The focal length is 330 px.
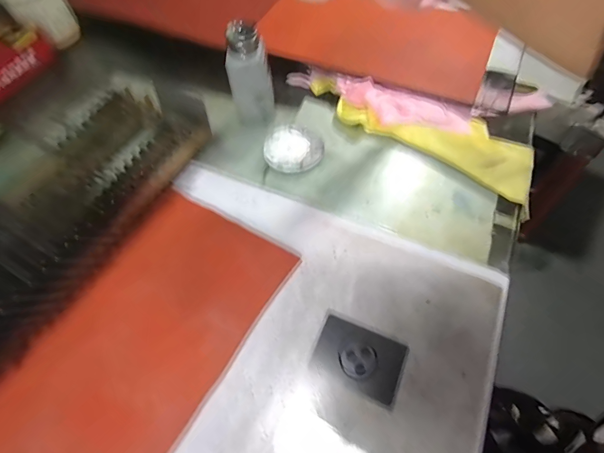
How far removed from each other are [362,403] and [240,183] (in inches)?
11.68

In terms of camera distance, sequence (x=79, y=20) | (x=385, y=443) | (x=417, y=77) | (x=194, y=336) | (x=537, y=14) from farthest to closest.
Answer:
1. (x=79, y=20)
2. (x=417, y=77)
3. (x=194, y=336)
4. (x=385, y=443)
5. (x=537, y=14)

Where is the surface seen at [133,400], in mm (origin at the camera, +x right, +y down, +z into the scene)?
(-166, 171, 325)

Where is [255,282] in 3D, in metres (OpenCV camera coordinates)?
(-0.053, 0.064, 0.377)

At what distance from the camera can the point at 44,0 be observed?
1.994 ft

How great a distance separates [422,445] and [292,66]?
20.76 inches

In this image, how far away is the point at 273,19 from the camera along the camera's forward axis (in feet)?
1.792

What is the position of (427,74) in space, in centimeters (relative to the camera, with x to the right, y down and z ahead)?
(18.3, -22.2, 48.0)

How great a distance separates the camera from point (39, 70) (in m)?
0.612

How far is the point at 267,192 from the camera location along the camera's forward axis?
0.434 metres

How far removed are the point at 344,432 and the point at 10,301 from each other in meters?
0.313

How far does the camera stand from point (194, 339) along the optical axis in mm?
349

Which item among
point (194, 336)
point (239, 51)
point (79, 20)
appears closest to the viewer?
point (194, 336)

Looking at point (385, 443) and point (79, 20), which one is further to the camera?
point (79, 20)

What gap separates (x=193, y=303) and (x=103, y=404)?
4.84 inches

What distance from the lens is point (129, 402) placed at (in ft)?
1.060

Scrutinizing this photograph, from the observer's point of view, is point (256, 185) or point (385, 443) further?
point (256, 185)

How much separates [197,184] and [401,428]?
1.195 feet

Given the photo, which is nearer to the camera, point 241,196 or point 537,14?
point 537,14

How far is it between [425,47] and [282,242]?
340 millimetres

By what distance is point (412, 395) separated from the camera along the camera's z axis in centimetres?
31.3

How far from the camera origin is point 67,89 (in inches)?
27.29

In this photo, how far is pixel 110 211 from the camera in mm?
433
